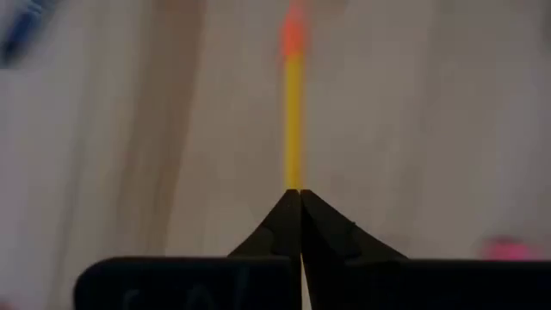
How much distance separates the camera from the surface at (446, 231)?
150mm
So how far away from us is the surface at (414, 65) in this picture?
139mm
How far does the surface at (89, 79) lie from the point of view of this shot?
132mm
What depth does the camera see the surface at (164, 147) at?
137mm
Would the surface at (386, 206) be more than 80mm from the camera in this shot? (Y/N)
Y
